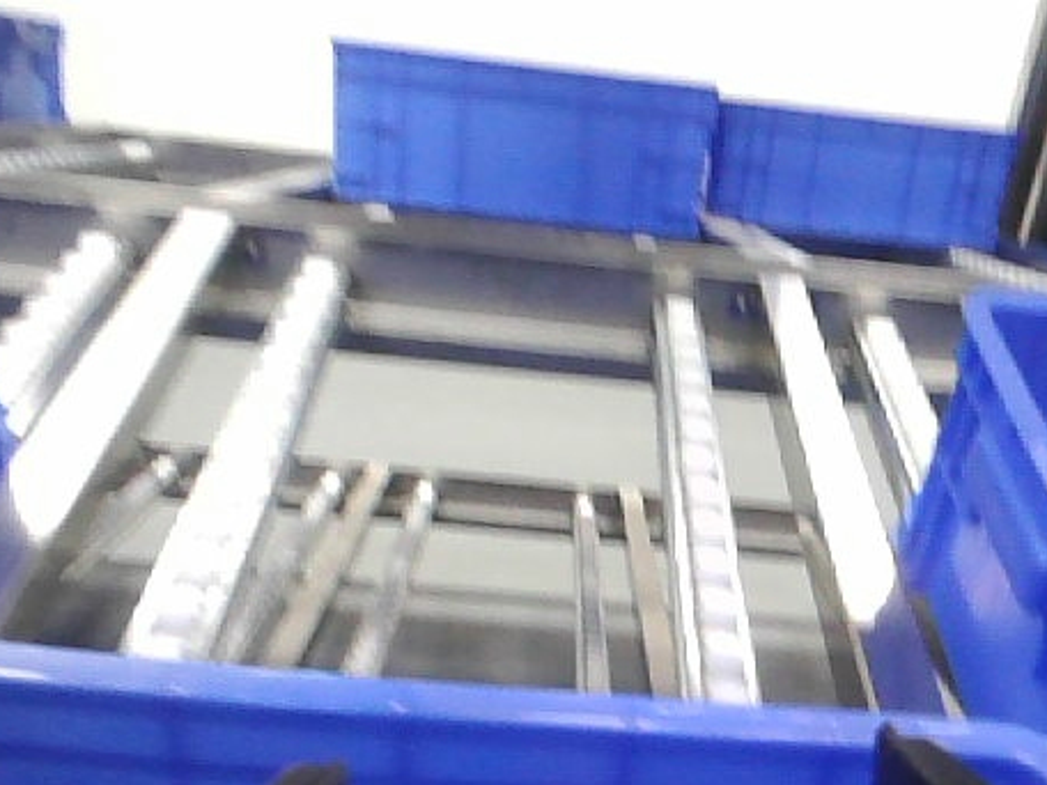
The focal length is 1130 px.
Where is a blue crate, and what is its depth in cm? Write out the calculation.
Location: (460, 136)
Edge pixels: (336, 120), (705, 165)
Size in the image = √((705 − 336)² + (165 − 120)²) = 372 px
Actual size ≈ 41.6 cm
Distance from the camera = focal length × actual size / size in the image = 1130 × 41.6 / 372 = 126.4 cm
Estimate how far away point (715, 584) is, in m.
0.638
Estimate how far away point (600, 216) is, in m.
1.315
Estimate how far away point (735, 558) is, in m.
0.669
